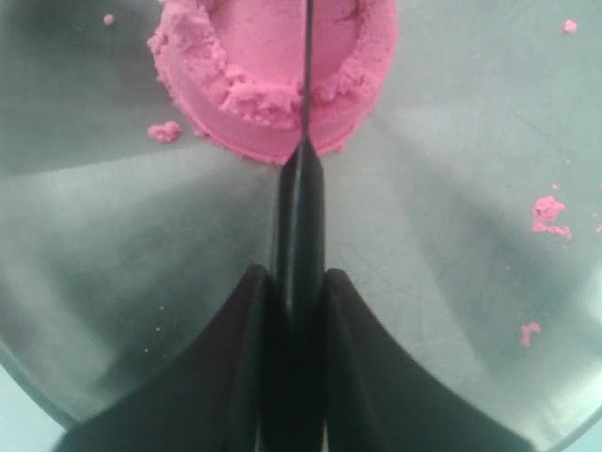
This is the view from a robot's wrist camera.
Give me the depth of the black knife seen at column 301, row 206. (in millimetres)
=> 116 millimetres
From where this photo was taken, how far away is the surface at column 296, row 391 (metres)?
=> 0.106 metres
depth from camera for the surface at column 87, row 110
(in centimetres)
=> 14.0 centimetres
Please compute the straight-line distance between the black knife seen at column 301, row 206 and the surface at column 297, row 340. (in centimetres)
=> 3.2 centimetres
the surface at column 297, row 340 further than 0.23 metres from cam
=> No
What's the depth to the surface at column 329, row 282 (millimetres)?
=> 113 millimetres
